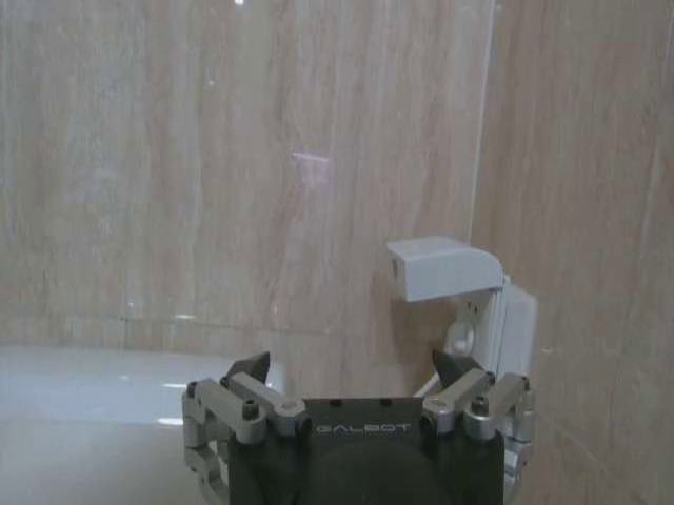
Estimate how far the surface at [51, 41] lies from the surface at [608, 475] in the physical scene. Tell me briefly.
Answer:
Somewhere around 0.686 metres.
Is the surface at [333, 384] at less than 0.7 metres from the camera? Write 1 for yes and 0 for no.
Answer:
1
Pick the nearer of the surface at [231, 113] and the surface at [618, 334]. Tell me briefly.
Answer:
The surface at [618, 334], it seems.
The surface at [645, 95] — depth? Tell me briefly.
Answer:
Approximately 0.291 metres.
At what distance from the camera does the surface at [608, 475] appear? Tell me briefly.
Answer:
Close to 0.311 metres.
Say how far the surface at [618, 334] is from the surface at [333, 384]. Tell me briefly.
Answer:
It comes to 0.320 metres.
What's the camera depth reading for the surface at [51, 41]? Tell me briefly.
Answer:
The surface at [51, 41] sits about 0.397 metres away.
